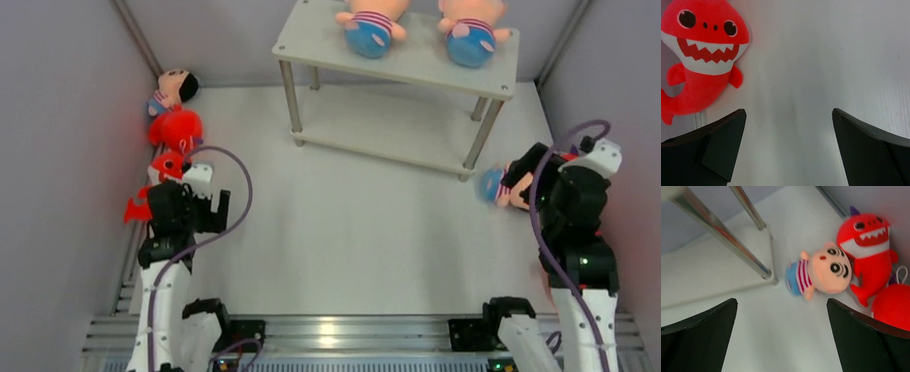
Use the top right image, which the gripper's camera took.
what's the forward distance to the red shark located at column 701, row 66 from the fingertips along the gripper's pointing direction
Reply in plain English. About 9.1 centimetres, forward only.
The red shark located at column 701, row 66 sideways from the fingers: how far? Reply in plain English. Maybe 12.9 centimetres left.
